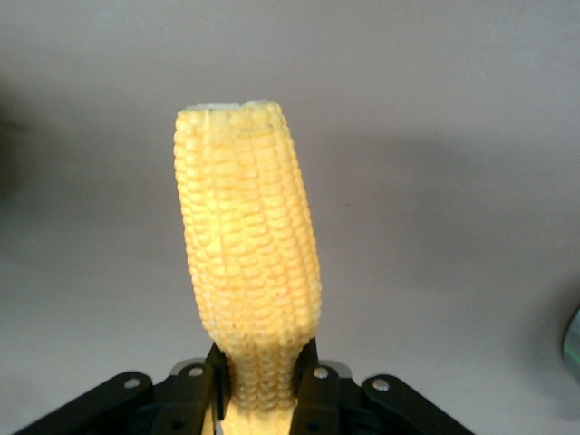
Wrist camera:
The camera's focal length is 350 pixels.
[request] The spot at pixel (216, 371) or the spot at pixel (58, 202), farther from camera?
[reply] the spot at pixel (58, 202)
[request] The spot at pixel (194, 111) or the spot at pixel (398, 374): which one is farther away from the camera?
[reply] the spot at pixel (398, 374)
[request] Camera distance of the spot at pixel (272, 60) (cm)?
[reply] ~31.2 cm
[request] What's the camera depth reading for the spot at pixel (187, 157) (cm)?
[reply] ~11.7 cm
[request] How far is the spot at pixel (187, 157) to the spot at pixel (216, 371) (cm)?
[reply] ~7.5 cm
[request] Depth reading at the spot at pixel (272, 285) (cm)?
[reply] ~12.6 cm
